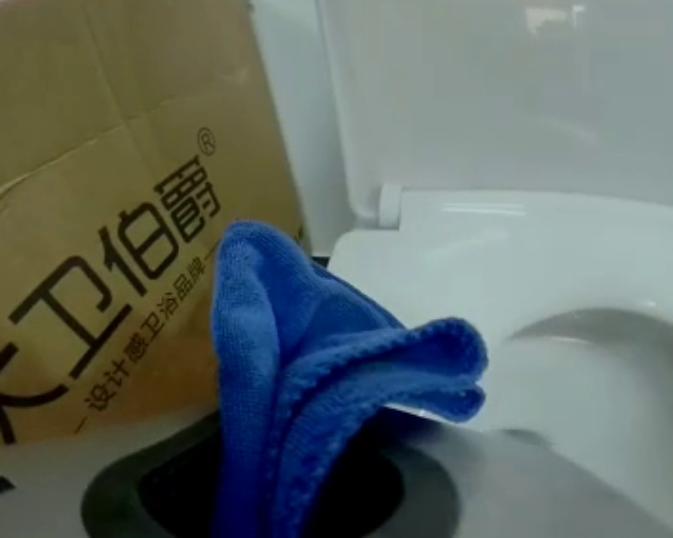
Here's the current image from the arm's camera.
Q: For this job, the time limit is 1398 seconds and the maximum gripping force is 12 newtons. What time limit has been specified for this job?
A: The specified time limit is 1398 seconds.
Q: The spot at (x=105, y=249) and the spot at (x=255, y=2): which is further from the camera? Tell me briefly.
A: The spot at (x=255, y=2) is further.
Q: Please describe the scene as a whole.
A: A folded blue cloth rises from a dark, rounded opening in a grey surface in the foreground. A white toilet with a raised lid is on the right. On the left stands a brown cardboard box bearing dark Chinese lettering.
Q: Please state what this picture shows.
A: The picture shows a folded blue cloth in front of a white toilet and a brown cardboard box printed with Chinese characters.
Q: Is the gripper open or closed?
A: This cannot be determined from the view.
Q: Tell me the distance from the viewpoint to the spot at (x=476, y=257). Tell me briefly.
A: It's 6.8 inches away.
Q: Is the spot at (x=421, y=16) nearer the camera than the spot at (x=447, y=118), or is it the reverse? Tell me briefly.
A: The spot at (x=421, y=16), it seems.
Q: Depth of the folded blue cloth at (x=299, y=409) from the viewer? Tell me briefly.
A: I'd estimate 3.1 inches.
